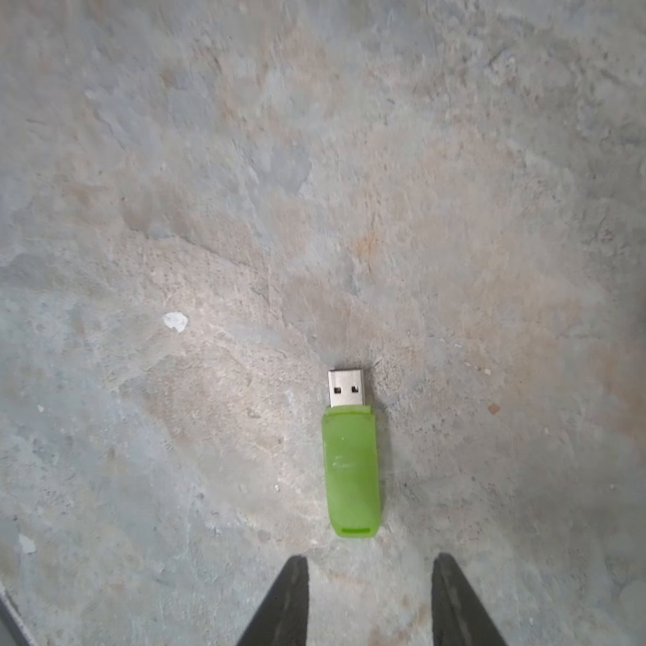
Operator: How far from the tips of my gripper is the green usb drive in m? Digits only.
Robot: 0.044
